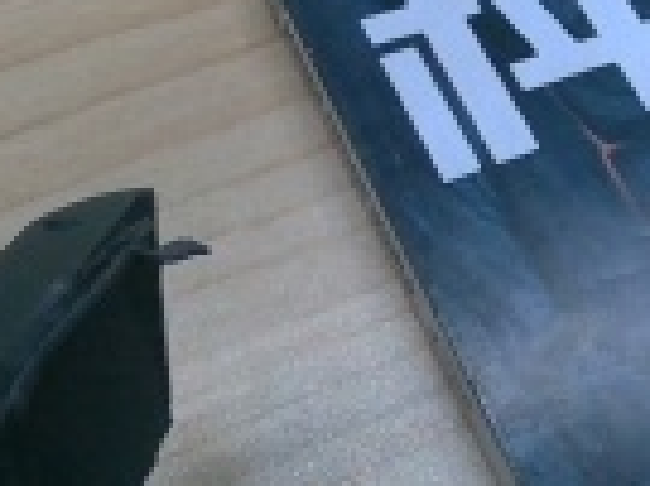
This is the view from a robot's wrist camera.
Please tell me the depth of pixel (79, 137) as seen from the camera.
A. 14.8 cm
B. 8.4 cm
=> A.
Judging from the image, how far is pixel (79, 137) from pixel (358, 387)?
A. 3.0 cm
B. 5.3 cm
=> B.
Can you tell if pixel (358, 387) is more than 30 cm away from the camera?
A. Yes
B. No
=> B.
